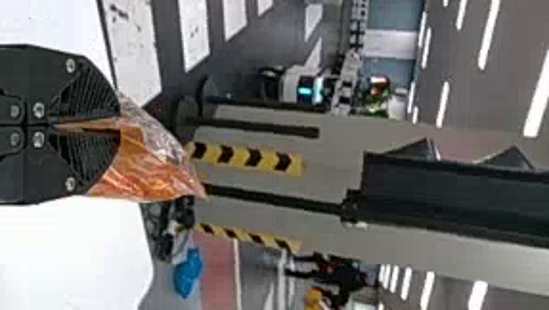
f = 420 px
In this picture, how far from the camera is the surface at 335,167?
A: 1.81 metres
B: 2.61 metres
B
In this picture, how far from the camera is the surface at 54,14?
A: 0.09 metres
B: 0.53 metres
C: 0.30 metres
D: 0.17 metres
B
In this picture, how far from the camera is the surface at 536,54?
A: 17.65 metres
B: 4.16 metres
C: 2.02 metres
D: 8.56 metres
B
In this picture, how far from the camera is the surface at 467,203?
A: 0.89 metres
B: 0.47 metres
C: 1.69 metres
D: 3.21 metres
C
